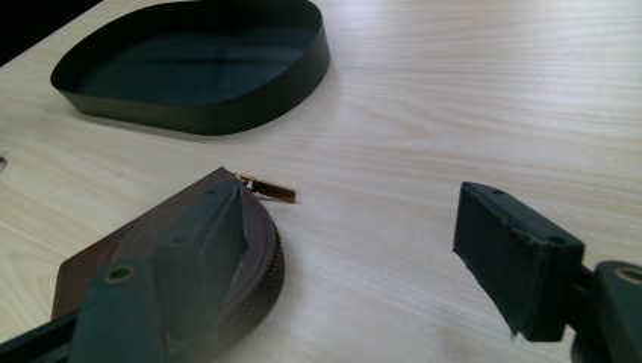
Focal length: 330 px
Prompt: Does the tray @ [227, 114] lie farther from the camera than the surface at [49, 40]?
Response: Nope

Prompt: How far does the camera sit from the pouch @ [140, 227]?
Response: 0.171 meters

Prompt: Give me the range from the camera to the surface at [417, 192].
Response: 0.178 meters

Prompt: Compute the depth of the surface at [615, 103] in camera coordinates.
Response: 0.182 meters

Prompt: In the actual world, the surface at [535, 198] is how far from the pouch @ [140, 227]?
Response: 0.200 meters

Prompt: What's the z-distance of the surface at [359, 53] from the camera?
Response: 0.270 meters

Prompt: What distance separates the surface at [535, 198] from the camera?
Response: 0.160 meters

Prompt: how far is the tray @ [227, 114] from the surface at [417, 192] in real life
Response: 0.138 meters

